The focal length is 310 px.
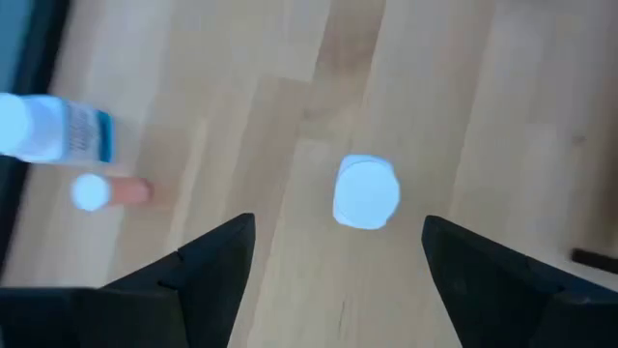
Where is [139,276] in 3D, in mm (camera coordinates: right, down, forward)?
(-35, 20, 64)

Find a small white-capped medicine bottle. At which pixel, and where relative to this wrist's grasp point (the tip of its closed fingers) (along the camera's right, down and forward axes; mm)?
(366, 193), offset (23, -9, 78)

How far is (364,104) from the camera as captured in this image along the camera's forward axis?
0.274 meters

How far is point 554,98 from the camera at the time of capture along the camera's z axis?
262 mm

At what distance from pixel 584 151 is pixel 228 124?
30.6 cm

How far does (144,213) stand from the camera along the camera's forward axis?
11.21 inches

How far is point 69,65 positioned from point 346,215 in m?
0.302

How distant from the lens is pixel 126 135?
0.288 metres

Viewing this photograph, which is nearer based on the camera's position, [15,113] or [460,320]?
[460,320]

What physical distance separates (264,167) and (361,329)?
16.3 cm

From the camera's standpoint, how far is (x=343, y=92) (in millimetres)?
276

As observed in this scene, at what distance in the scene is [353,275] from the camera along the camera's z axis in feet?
0.884

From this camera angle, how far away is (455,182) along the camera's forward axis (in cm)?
26.6

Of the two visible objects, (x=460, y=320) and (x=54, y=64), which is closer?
(x=460, y=320)

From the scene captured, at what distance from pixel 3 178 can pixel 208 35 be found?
0.226m

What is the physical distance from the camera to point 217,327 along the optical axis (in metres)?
0.078

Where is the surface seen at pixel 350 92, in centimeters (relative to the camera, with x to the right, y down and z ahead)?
(3.4, -7.5, 27.5)

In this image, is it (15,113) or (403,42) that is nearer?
(15,113)
